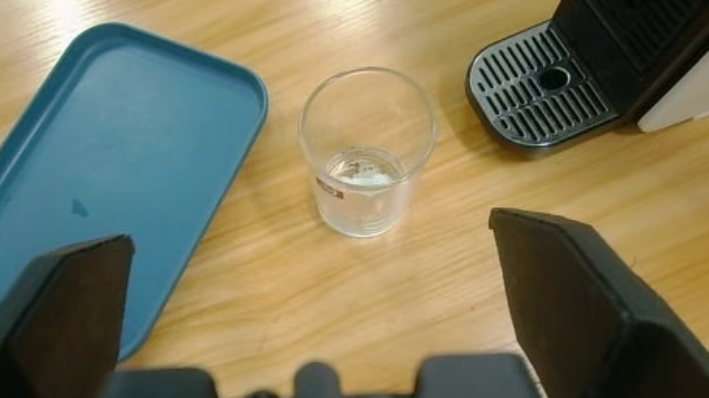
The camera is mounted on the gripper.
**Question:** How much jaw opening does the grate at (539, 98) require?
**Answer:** Approximately 7.3 cm.

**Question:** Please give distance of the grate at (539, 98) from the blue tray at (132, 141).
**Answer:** Approximately 28.5 cm.

